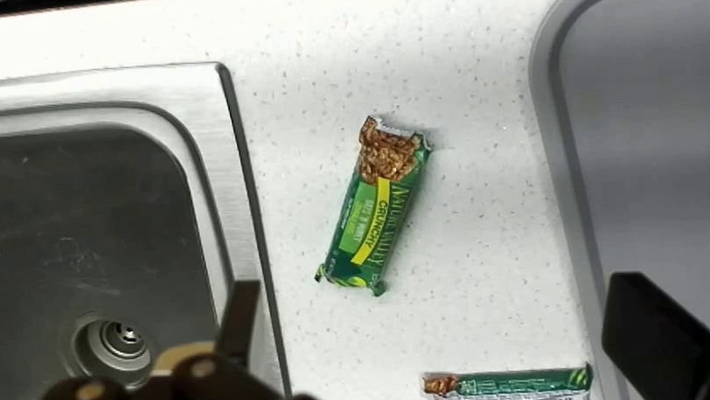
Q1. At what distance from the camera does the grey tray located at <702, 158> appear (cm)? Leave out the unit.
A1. 42.7

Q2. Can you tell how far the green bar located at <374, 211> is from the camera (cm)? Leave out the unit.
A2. 42.8

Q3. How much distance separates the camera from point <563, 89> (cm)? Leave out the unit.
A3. 41.4

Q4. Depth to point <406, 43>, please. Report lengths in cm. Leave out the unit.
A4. 41.0

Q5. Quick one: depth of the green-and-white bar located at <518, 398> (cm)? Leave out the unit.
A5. 48.9

